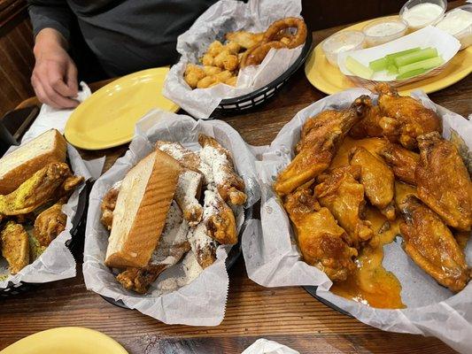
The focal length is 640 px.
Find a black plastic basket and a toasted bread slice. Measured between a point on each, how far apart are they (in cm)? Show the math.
Black plastic basket: pixel (229, 258), depth ≈ 59.7 cm
Toasted bread slice: pixel (142, 211), depth ≈ 60.3 cm
Gap in the image plane ≈ 9.4 cm
Depth gap = 60.3 − 59.7 = 0.6 cm
Distance = √(gap in the image plane² + depth gap²) = √(9.4² + 0.6²) = 9.4 cm
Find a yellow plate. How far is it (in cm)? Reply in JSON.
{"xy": [340, 82], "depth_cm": 75.9}
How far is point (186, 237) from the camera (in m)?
0.634
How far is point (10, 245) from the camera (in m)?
0.691
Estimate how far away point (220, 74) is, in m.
0.817
